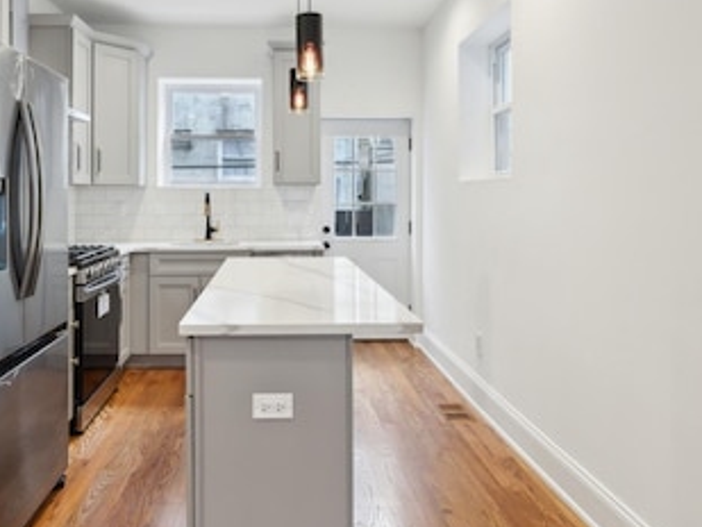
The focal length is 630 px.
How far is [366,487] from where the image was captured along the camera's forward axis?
2.98 metres

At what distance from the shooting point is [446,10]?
15.3 ft

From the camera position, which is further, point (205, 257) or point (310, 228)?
point (310, 228)

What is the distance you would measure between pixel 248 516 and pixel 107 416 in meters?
2.18

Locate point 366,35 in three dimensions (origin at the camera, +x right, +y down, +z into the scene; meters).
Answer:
(0.12, -2.04, 5.44)

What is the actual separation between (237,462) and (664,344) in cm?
140

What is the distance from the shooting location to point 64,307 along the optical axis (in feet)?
9.01

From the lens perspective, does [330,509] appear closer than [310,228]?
Yes

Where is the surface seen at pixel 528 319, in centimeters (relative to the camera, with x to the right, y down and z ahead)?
(87, 26, 333)

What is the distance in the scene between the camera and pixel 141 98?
4892mm

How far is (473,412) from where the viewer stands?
4.06m

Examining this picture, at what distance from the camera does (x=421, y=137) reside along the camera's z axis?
5.55 meters

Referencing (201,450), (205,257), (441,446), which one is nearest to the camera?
(201,450)

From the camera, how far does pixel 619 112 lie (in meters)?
2.36

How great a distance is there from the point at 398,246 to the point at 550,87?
301 cm

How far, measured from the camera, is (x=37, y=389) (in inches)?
97.1

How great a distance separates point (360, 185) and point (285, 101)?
109 centimetres

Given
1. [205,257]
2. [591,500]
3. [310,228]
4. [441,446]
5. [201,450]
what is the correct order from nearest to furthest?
[201,450] → [591,500] → [441,446] → [205,257] → [310,228]

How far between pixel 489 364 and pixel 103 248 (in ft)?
8.17

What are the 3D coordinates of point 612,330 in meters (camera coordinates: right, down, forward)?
(0.95, 0.23, 2.51)

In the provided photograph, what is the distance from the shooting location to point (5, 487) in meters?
2.22

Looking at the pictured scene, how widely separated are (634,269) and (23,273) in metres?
2.17

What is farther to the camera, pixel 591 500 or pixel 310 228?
pixel 310 228
